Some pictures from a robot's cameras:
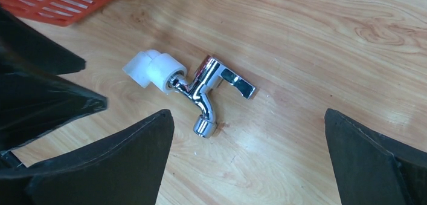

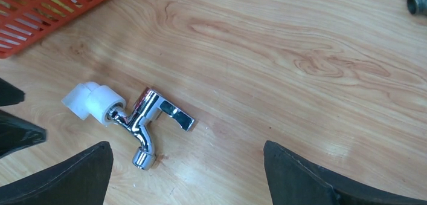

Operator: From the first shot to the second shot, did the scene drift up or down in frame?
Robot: down
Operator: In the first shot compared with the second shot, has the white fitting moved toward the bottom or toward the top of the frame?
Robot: toward the top
